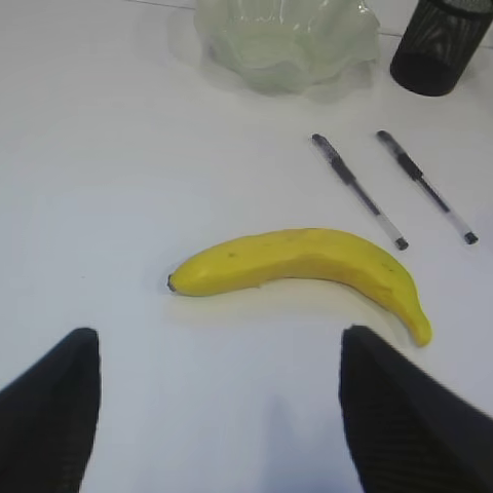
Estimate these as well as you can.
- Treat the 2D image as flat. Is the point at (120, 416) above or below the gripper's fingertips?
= below
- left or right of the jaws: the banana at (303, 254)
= right
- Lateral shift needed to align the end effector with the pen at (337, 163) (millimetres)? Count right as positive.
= 120
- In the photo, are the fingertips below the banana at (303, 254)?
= yes
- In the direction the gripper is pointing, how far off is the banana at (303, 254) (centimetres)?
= 25.4
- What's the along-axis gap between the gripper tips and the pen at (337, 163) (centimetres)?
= 38.9
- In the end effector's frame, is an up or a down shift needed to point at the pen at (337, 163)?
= down
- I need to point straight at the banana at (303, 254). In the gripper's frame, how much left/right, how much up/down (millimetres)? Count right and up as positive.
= [67, -84]
